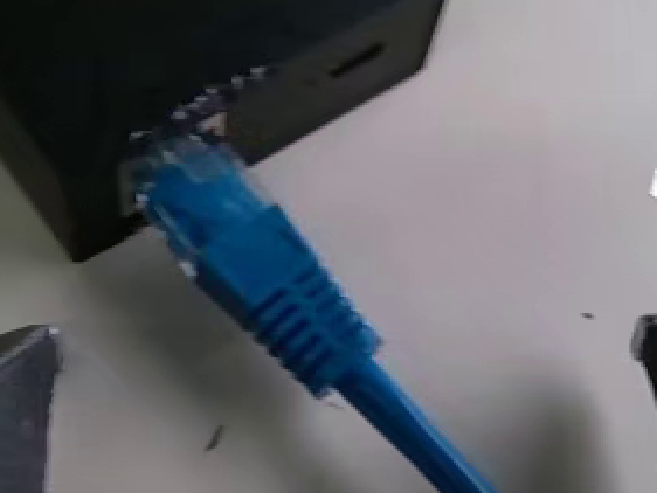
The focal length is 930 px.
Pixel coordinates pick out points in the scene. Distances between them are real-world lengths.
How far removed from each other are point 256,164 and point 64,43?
30 mm

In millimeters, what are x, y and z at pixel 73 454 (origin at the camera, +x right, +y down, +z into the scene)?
(-29, 23, 100)

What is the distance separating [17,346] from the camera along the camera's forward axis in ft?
0.272

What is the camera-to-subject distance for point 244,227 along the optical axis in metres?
0.097

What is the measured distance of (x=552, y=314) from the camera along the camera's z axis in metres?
0.118

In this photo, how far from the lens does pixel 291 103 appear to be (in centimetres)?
11.6

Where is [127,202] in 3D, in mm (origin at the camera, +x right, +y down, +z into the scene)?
(-23, -5, 105)

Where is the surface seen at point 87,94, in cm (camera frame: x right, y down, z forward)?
(-2.7, -1.7, 10.1)

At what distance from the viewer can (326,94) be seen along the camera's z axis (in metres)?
0.121

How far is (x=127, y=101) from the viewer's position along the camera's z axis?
10.2cm

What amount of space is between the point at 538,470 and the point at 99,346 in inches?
2.10

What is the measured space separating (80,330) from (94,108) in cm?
2.6

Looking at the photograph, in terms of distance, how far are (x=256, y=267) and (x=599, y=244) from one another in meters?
0.052

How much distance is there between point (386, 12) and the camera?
0.376 feet

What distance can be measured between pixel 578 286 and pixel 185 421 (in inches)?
2.10

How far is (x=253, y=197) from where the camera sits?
99mm

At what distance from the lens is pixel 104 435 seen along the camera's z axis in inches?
4.01
